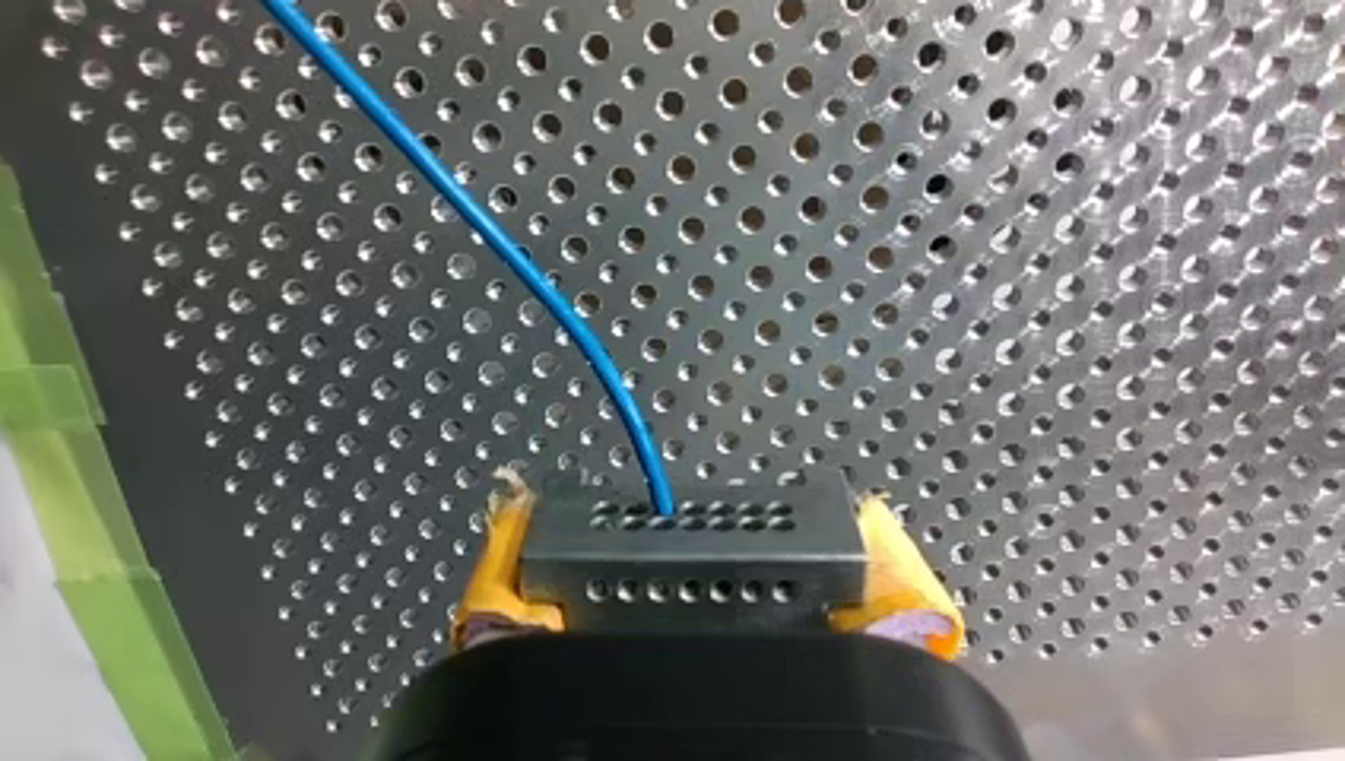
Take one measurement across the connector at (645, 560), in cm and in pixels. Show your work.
Real size: about 4.3 cm
Endpoints: (521, 568), (860, 547)
Apparent size = sqrt((860 - 521)^2 + (568 - 547)^2) = 340 px
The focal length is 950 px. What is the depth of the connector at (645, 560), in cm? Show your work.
Depth = focal length * real size / apparent size = 950 * 4.3 / 340 = 12.0 cm
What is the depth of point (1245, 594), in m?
0.366
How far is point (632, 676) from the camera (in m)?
0.088
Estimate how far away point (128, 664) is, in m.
0.409
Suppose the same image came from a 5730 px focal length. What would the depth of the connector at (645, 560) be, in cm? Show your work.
Depth = focal length * real size / apparent size = 5730 * 4.3 / 340 = 72.5 cm
